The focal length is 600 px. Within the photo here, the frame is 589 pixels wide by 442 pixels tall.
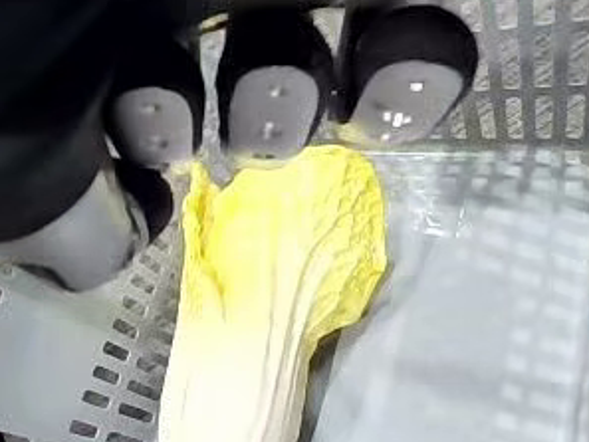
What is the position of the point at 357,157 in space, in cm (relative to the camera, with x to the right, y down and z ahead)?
(3.0, -3.2, 30.7)

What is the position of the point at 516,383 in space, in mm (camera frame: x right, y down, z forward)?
(92, 69, 291)

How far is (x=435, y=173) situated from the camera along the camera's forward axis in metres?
0.334

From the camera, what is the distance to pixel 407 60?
89 millimetres

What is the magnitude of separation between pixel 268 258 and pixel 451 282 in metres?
0.088

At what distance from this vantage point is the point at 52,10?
0.183ft

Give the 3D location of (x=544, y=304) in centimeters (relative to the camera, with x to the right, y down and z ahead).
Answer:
(10.6, 3.6, 29.9)

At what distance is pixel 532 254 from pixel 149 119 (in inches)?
10.05

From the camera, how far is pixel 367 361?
0.309m

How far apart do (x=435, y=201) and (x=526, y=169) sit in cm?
4.3

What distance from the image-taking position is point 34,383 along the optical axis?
0.253m

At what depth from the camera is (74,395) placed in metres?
0.275

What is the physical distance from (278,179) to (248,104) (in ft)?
0.682

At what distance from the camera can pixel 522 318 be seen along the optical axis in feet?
0.983

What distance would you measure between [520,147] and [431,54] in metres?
0.250

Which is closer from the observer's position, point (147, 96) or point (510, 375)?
point (147, 96)

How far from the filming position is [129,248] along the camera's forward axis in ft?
0.340

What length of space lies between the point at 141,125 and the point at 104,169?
1.0 cm

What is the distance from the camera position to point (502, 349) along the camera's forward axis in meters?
0.297

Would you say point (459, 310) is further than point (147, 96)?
Yes
